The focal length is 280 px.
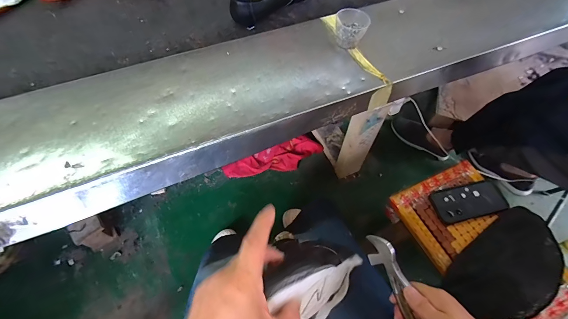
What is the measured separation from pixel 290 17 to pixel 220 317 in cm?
64.9

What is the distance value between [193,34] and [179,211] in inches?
28.44

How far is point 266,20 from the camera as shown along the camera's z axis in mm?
666

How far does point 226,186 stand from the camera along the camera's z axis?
3.929ft

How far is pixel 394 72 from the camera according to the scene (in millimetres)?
561

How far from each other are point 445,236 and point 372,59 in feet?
1.351

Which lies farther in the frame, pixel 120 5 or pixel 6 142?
pixel 120 5

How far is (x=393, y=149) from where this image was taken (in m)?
1.281

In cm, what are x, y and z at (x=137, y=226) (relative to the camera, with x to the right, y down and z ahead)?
(-56.5, 26.1, 109.9)

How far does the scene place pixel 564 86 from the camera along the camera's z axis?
2.444ft

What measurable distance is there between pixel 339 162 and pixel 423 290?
2.435 feet

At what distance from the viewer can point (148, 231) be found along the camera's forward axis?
1093 mm

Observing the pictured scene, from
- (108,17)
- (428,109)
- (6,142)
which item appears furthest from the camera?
(428,109)

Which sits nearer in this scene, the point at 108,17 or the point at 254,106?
the point at 254,106

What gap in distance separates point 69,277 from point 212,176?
608 millimetres

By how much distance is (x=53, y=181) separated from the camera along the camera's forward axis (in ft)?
1.380

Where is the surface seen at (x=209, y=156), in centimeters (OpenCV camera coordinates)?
(-11.9, -0.5, 45.4)

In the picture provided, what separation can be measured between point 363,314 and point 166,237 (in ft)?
2.820

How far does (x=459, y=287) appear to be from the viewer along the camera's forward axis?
55.5 cm

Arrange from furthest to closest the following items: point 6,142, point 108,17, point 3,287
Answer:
point 3,287 > point 108,17 > point 6,142

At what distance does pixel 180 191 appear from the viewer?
1.173m

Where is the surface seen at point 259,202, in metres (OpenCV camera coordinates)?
(-0.103, 0.183, 1.188)

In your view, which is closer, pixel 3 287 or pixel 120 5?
pixel 120 5
